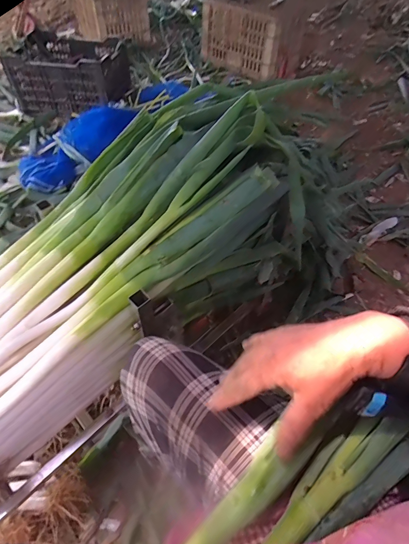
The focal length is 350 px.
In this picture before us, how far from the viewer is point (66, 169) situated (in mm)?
1217

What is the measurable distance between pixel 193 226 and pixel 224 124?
16.8 centimetres

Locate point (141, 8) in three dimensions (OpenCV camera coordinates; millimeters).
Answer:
(-363, -1526, 1957)

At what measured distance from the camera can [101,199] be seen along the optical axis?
0.556m

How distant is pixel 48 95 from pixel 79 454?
145.3 centimetres

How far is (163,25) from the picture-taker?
7.110 feet

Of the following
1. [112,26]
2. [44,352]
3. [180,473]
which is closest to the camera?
[180,473]

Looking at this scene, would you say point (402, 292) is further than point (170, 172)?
Yes

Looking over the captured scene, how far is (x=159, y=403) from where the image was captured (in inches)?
15.18

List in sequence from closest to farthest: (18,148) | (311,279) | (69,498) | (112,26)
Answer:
(69,498)
(311,279)
(18,148)
(112,26)

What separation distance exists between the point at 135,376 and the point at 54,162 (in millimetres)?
1074

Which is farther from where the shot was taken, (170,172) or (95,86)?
(95,86)

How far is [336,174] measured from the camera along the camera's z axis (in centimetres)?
136.5

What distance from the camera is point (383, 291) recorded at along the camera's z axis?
1.057m

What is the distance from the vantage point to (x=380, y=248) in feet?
3.928

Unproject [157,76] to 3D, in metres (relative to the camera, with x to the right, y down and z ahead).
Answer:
(-0.245, -1.017, 1.767)

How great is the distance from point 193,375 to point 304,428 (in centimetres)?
14.3

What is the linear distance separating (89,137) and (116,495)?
1107 mm

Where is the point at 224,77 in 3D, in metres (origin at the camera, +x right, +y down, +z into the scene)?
(0.112, -1.103, 1.920)

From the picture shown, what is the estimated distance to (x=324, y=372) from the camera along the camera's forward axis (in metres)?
0.291

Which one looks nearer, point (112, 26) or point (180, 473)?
point (180, 473)

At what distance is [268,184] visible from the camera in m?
0.547

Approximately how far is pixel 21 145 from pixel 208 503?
4.859 ft
